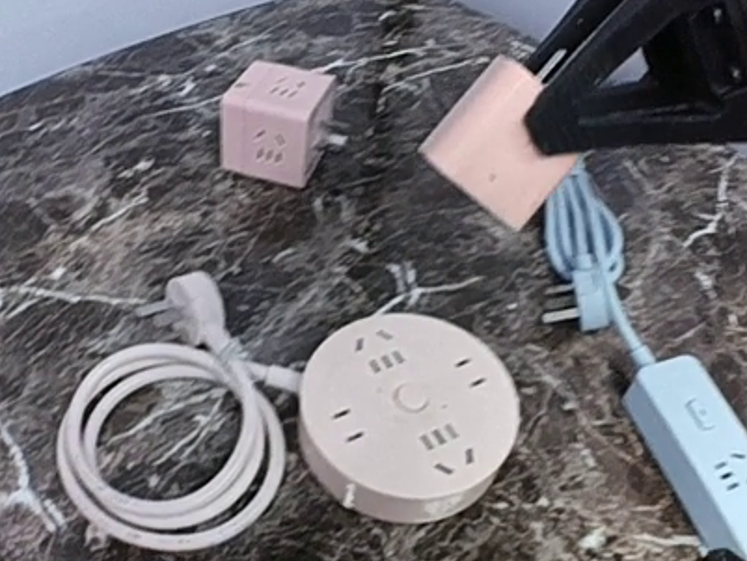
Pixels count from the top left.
1. Before I do anything, I need to know how wide the round pink socket hub is. (Unit: cm)
9.9 centimetres
2. Camera-wise, the round pink socket hub or the pink plug at (278, 107), which is closer?
the round pink socket hub
3. how far is the pink plug at (278, 107) from the round pink socket hub at (410, 405) in real life
(Unit: cm)
20.4 centimetres
